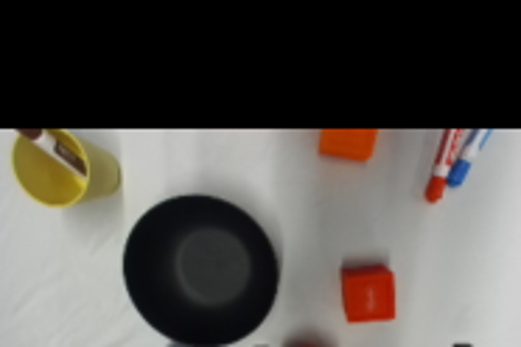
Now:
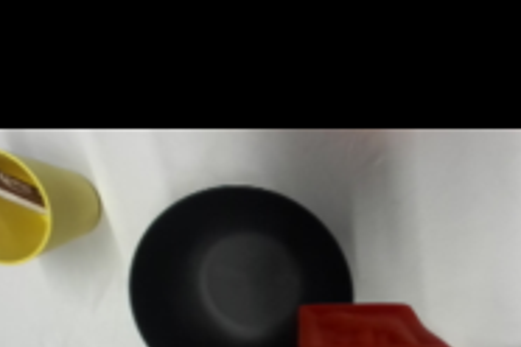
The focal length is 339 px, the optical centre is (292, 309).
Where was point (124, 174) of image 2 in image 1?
[143, 164]
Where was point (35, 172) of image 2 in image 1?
[85, 149]
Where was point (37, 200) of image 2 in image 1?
[82, 169]
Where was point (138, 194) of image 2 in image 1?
[150, 181]
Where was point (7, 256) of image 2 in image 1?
[46, 199]
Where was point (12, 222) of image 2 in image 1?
[53, 175]
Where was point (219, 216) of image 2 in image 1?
[203, 213]
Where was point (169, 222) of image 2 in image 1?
[166, 208]
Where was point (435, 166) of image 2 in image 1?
[357, 222]
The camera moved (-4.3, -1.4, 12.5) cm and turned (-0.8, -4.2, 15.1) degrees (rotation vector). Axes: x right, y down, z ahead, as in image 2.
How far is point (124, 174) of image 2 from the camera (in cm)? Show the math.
Match in image 1: (143, 164)
Lens distortion: small
With the camera's turn undone = (143, 164) rotated by (0.8, 4.2, -15.1) degrees = (139, 203)
Shift in y = 203 - 174 = 29 px
Pixels from centre = 203 - 309 = -106 px
Depth = (focal length * move down - pixels from centre * move ahead) / shift = (339 * (-1.4) - (-106) * 12.5) / 29 = (-474.6 - (-1325)) / 29 = 850.4 / 29 = 29.3 cm
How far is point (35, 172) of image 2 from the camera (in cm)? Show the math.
Match in image 1: (85, 149)
Lens distortion: small
With the camera's turn undone = (85, 149) rotated by (0.8, 4.2, -15.1) degrees = (83, 205)
Shift in x = 83 - 35 = 48 px
Pixels from centre = 83 - 292 = -209 px
Depth = (focal length * move right - pixels from centre * move ahead) / shift = (339 * (-4.3) - (-209) * 12.5) / 48 = (-1457.7 - (-2612.5)) / 48 = 1154.8 / 48 = 24.1 cm
